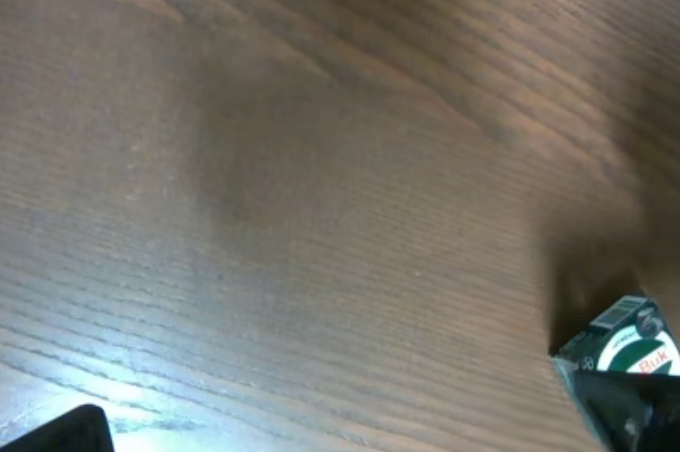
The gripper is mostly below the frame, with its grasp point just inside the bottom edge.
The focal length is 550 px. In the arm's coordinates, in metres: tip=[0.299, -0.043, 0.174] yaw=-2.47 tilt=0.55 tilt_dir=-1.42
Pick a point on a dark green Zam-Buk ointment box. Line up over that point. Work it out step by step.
Dark green Zam-Buk ointment box: pixel (626, 344)
Spot straight below the gripper: (260, 317)
Error right in the picture ~ 0.187 m
Error up in the picture ~ -0.015 m
Picture right, in the arm's axes = (cos(yaw), sin(yaw)) = (cos(-2.47), sin(-2.47)) = (-0.783, -0.622)
Picture up, in the arm's axes = (-sin(yaw), cos(yaw)) = (0.622, -0.783)
Move = error right * picture right + error up * picture up = 0.187 * (-0.783, -0.622) + (-0.015) * (0.622, -0.783) = (-0.156, -0.105) m
New position = tip + move = (0.299, -0.043) + (-0.156, -0.105) = (0.143, -0.148) m
Distance to move = sqrt((-0.156)**2 + (-0.105)**2) = 0.188 m
Lined up before moving (within 0.02 m)? 0.188 >= 0.02, so no
